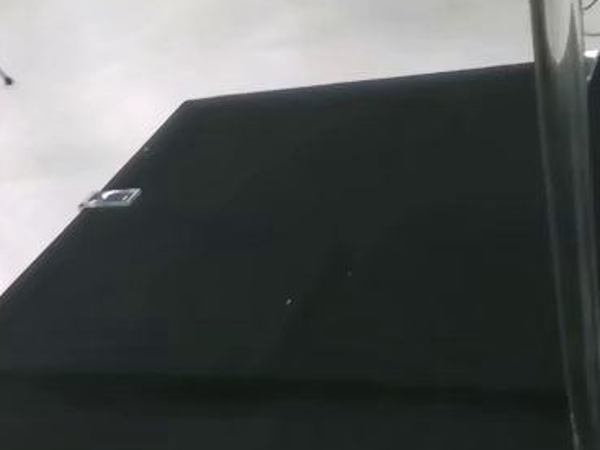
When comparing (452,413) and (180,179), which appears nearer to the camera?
(452,413)

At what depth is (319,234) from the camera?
0.621 meters

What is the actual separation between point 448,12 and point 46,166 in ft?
3.879

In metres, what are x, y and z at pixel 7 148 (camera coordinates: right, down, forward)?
(-0.845, -0.219, 3.027)

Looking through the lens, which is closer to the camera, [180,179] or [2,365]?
[2,365]

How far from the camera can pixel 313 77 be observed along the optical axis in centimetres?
272.7

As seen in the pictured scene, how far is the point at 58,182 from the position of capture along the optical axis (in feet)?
8.916

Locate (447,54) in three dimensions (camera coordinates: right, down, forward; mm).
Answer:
(377, -436, 2574)

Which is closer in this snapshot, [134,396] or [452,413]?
[452,413]

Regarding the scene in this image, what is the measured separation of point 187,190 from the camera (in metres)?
0.727

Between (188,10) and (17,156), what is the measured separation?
0.873 metres

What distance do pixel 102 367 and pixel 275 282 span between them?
0.109 metres

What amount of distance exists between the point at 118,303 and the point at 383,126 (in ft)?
0.739

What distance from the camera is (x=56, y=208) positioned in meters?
2.588

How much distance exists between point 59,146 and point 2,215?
1.094 ft

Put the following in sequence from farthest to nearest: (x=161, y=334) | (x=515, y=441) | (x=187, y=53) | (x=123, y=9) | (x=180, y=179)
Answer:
(x=123, y=9) → (x=187, y=53) → (x=180, y=179) → (x=161, y=334) → (x=515, y=441)

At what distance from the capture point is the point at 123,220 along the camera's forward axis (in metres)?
0.722

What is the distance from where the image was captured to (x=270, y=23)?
3160 millimetres

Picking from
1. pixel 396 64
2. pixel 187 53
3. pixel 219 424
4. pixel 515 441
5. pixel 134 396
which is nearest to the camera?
pixel 515 441

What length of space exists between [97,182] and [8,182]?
32.3 cm

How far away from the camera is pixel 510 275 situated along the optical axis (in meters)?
0.524

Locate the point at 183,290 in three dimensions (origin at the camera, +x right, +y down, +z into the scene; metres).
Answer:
(-0.071, 0.040, 0.617)

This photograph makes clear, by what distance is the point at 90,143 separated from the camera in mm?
2858
